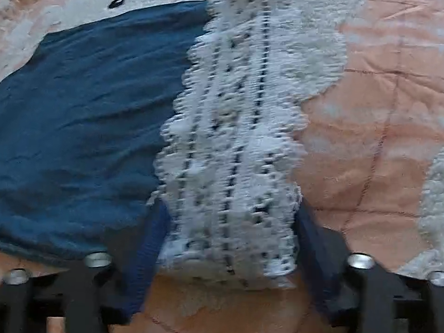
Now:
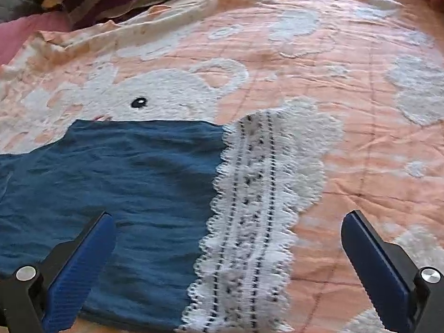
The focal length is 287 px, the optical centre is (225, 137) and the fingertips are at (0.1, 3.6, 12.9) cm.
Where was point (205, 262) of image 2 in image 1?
[169, 158]
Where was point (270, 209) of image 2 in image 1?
[262, 74]
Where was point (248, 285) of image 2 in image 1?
[220, 193]
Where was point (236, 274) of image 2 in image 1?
[210, 176]
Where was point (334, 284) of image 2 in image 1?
[365, 214]
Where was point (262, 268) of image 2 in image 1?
[241, 164]
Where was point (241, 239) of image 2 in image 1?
[218, 120]
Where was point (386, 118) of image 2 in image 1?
out of view
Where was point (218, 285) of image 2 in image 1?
[184, 193]
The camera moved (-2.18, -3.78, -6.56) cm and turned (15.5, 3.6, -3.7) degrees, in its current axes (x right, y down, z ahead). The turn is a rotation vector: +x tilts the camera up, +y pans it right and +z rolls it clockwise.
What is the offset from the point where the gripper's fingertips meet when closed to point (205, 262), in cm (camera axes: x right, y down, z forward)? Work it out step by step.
Same point in image 1: (169, 158)
Lens distortion: noticeable, but triangulation still works here
Corrected for the turn = (169, 158) rotated by (-15.5, -3.6, 3.7) degrees = (142, 236)
Shift in x = 142 - 205 = -63 px
Pixels from centre = 142 - 225 = -83 px
Depth = (focal length * move right - pixels from centre * move ahead) / shift = (287 * (-2.18) - (-83) * (-6.56)) / (-63) = (-625.66 - 544.48) / (-63) = -1170.14 / (-63) = 18.6 cm
Right of the camera ~ -1.4 cm
Down from the camera ~ 8.7 cm
From the fingertips = (right, down, depth) - fingertips = (-1.4, 8.7, 18.6) - (0.1, 3.6, 12.9) = (-1.5, 5.1, 5.7) cm
If I closed now, would that point be between the fingertips? no
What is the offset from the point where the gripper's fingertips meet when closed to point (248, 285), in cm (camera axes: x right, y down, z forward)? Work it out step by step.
Same point in image 1: (220, 193)
Lens distortion: noticeable, but triangulation still works here
Corrected for the turn = (220, 193) rotated by (-15.5, -3.6, 3.7) degrees = (194, 280)
Shift in x = 194 - 248 = -54 px
Pixels from centre = 194 - 225 = -31 px
Depth = (focal length * move right - pixels from centre * move ahead) / shift = (287 * (-2.18) - (-31) * (-6.56)) / (-54) = (-625.66 - 203.36) / (-54) = -829.02 / (-54) = 15.4 cm
Right of the camera ~ 1.4 cm
Down from the camera ~ 8.8 cm
From the fingertips = (right, down, depth) - fingertips = (1.4, 8.8, 15.4) - (0.1, 3.6, 12.9) = (1.3, 5.2, 2.5) cm
If I closed now, would that point be between the fingertips? no
